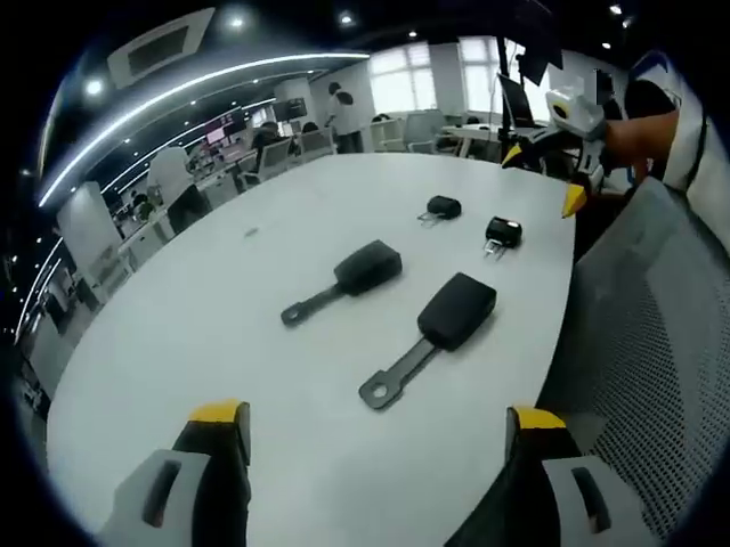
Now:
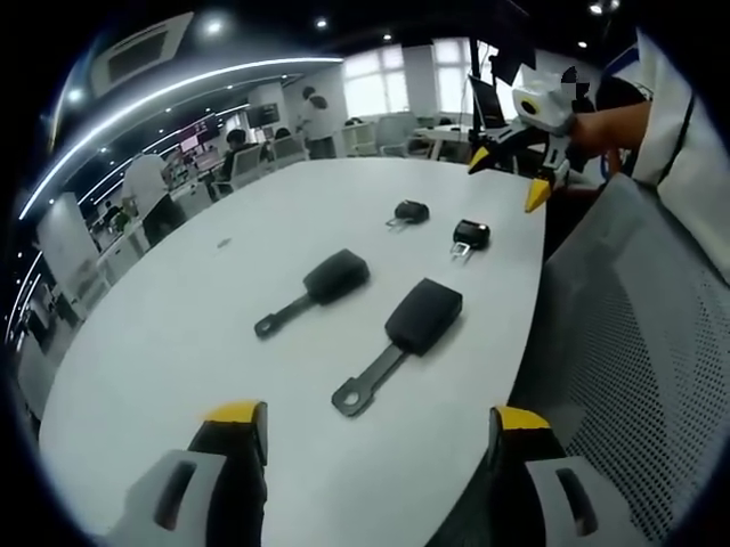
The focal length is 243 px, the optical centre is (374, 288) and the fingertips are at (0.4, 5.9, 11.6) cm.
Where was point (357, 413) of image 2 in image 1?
[385, 406]
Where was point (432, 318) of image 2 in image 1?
[466, 313]
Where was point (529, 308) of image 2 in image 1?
[560, 307]
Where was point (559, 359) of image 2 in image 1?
[587, 361]
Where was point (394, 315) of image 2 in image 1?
[427, 308]
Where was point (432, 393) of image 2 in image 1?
[463, 390]
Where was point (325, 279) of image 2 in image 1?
[356, 270]
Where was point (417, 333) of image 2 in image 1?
[450, 328]
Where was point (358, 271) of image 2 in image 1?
[390, 263]
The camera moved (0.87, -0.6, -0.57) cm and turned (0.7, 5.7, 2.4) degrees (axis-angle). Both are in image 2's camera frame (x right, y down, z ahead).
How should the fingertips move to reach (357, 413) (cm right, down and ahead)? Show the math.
Same point in image 1: (385, 406)
Lens distortion: small
Corrected for the turn = (385, 406) rotated by (-0.7, -5.7, -2.4) degrees = (366, 410)
Parallax in x = 366 - 357 = 9 px, too small to triangulate
Depth ≈ 18.3 cm
Right of the camera ≈ -1.4 cm
Down from the camera ≈ 10.4 cm
From the fingertips = (right, down, depth) - fingertips = (-1.4, 10.4, 18.3) - (0.4, 5.9, 11.6) = (-1.8, 4.5, 6.7) cm
Is that point where the fingertips would close? no
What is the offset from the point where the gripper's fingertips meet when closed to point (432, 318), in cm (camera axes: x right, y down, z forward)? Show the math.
Same point in image 1: (466, 313)
Lens distortion: small
Corrected for the turn = (466, 313) rotated by (-0.7, -5.7, -2.4) degrees = (440, 312)
Parallax in x = 440 - 432 = 8 px, too small to triangulate
Depth ≈ 22.4 cm
Right of the camera ≈ 5.5 cm
Down from the camera ≈ 2.8 cm
From the fingertips = (right, down, depth) - fingertips = (5.5, 2.8, 22.4) - (0.4, 5.9, 11.6) = (5.1, -3.1, 10.8) cm
Is that point where the fingertips would close? no
